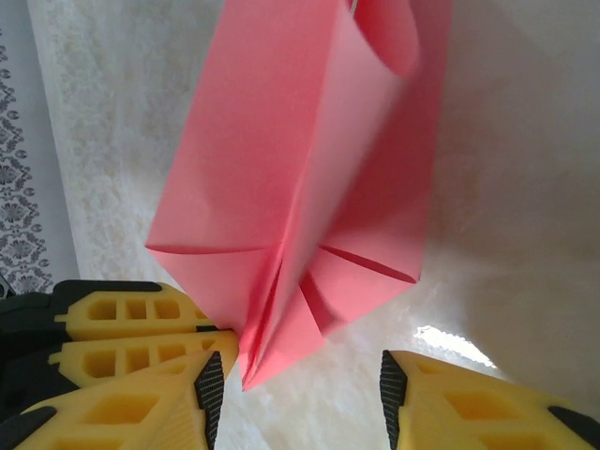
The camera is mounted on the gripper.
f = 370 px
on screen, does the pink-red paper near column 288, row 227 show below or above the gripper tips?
Above
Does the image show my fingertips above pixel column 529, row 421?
Yes
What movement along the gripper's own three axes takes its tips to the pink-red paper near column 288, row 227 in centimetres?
Left: 0.4 cm; up: 2.3 cm; forward: 3.5 cm
